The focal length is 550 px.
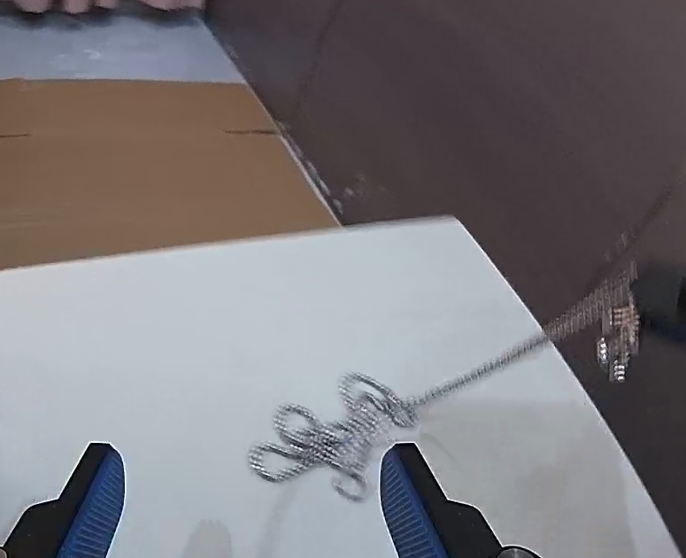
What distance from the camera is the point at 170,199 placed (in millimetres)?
932

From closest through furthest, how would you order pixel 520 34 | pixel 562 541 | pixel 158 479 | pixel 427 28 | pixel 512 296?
pixel 158 479 < pixel 562 541 < pixel 512 296 < pixel 520 34 < pixel 427 28

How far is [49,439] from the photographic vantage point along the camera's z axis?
16.6 centimetres

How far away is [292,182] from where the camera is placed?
110.7 cm

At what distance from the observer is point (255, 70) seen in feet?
4.250

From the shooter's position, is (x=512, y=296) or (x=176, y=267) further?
(x=512, y=296)

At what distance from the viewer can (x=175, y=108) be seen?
1142 millimetres

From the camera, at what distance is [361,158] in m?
1.002

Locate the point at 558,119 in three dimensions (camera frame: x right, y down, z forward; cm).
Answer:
(28.8, -20.9, 65.9)

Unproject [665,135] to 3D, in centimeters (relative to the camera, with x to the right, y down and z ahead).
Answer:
(37.9, -16.7, 53.9)

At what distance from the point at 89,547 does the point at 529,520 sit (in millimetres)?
210

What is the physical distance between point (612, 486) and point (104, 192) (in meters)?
0.881

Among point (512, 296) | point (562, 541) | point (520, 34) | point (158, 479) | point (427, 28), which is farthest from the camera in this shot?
point (427, 28)

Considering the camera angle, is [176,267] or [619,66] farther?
[619,66]

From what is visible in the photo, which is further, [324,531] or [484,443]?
[484,443]

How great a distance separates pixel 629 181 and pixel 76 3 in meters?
1.383

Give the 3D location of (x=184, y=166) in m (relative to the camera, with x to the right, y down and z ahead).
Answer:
(-0.301, -0.220, 1.011)

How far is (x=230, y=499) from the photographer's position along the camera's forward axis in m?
0.182

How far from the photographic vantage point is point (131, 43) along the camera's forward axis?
1.301 m

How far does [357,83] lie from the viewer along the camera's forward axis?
987 millimetres

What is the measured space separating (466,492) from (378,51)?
86.2cm

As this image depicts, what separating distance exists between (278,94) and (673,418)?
1.044m

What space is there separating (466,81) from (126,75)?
0.832 metres
